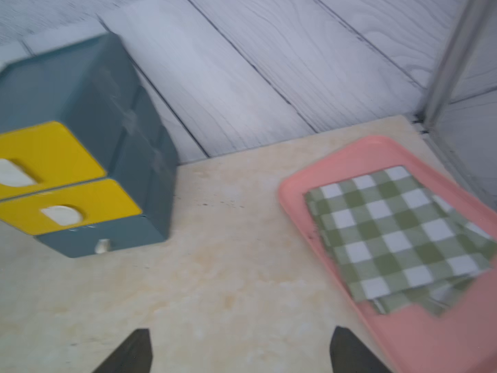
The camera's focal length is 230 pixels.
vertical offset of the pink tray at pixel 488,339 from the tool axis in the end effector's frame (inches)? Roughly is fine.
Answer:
down: 5
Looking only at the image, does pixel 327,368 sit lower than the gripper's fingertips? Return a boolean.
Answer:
True
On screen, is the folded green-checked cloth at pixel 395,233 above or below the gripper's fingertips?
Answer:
Above
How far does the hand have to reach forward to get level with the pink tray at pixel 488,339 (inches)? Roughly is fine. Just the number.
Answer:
3
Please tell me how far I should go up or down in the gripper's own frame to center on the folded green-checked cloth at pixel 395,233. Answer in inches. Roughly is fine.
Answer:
down: 3
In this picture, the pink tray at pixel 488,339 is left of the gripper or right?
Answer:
right
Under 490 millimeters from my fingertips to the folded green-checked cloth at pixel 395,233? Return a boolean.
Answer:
True
